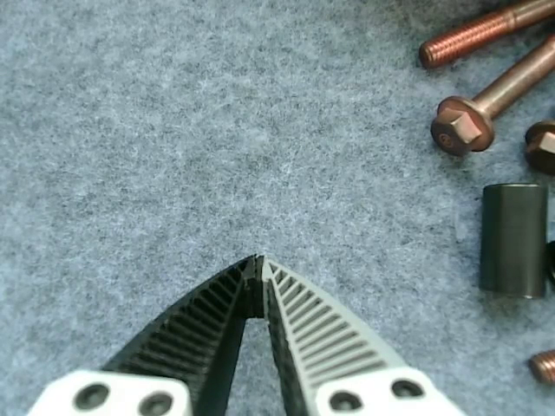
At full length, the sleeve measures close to 3.3 centimeters.
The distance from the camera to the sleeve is 11.7 centimeters.
